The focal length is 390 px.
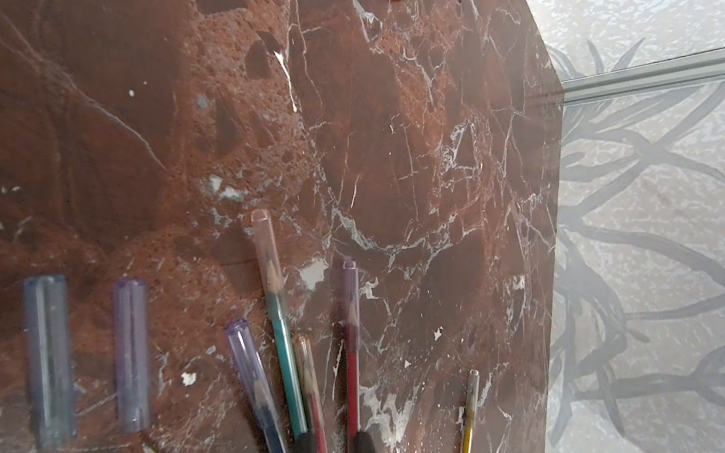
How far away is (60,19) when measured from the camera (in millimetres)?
114

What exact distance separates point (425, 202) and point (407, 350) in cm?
10.4

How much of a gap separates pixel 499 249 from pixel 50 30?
0.42 m

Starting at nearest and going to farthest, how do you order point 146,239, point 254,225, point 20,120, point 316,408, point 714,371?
point 20,120 < point 146,239 < point 254,225 < point 316,408 < point 714,371

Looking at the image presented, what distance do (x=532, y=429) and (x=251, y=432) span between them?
1.677ft

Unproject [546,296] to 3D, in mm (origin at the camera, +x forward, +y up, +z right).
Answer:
(628, -101, 279)

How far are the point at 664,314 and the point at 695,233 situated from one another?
12.4 centimetres

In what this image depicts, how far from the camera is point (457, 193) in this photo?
1.159ft

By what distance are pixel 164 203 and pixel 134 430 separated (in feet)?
0.25

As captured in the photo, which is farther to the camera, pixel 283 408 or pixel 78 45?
pixel 283 408

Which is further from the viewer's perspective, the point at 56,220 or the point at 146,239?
the point at 146,239

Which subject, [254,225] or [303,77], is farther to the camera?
[303,77]

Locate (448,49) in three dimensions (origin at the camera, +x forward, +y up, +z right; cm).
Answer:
(33.8, 13.8, 7.0)

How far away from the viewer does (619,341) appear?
2.171 ft

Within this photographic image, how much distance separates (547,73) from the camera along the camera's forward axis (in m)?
0.62

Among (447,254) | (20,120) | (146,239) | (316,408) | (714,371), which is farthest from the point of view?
(714,371)

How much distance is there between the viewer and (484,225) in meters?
0.41

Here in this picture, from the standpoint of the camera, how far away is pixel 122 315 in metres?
0.13

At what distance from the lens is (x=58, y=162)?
0.372ft

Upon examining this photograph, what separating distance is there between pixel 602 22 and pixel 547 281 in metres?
0.37

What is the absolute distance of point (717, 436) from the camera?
0.58 meters

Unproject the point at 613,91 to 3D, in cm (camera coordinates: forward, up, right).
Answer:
(72.4, 21.9, 43.3)

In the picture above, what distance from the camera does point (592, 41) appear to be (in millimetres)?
658
